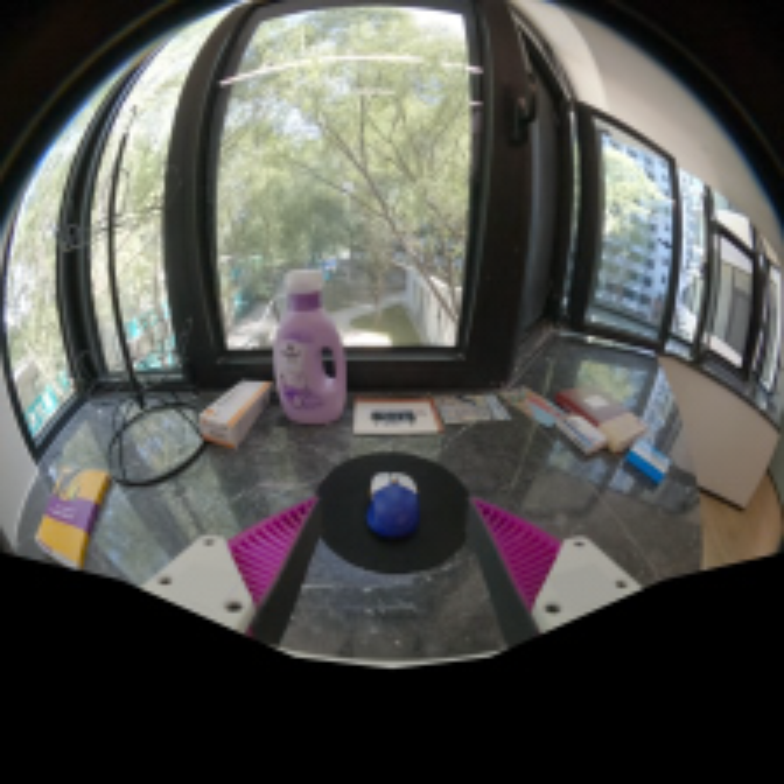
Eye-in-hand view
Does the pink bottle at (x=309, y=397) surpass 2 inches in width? yes
